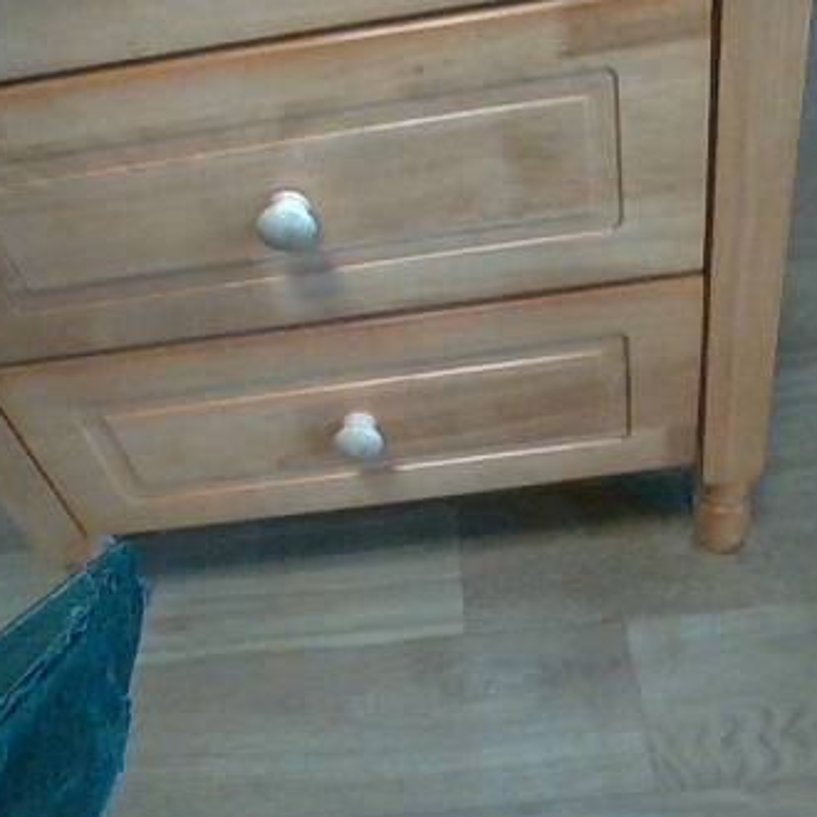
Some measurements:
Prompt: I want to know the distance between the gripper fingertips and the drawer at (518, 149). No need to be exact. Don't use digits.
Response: three hundred forty-four millimetres

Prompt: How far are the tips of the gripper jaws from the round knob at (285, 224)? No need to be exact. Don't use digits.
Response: three hundred forty-four millimetres

